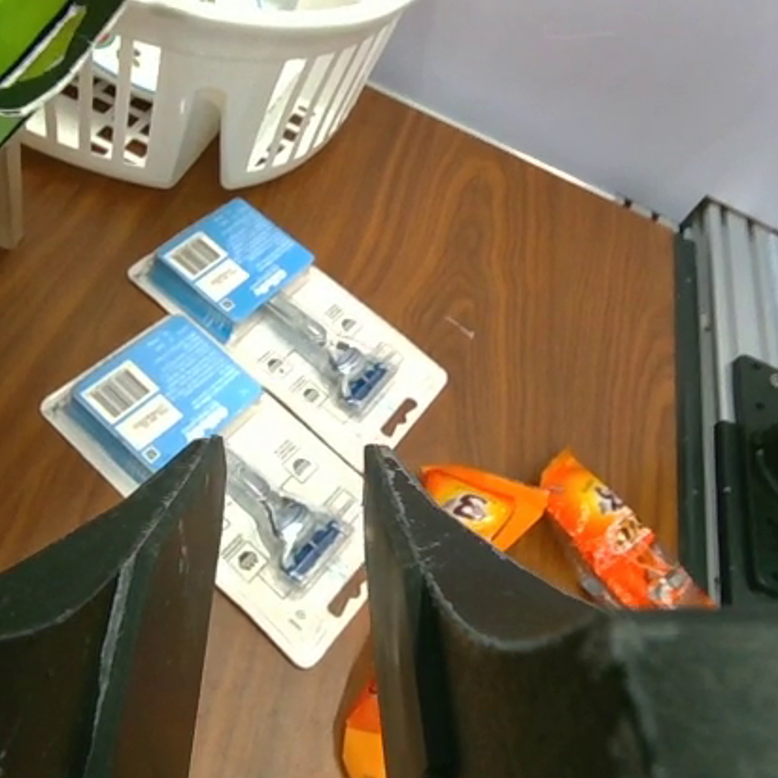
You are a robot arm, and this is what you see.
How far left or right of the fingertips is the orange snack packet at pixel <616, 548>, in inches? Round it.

Right 7 in.

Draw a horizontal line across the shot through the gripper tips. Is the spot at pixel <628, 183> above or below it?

Above.

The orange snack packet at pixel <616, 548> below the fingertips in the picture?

Yes.

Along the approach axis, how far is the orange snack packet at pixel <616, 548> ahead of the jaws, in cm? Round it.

11 cm.

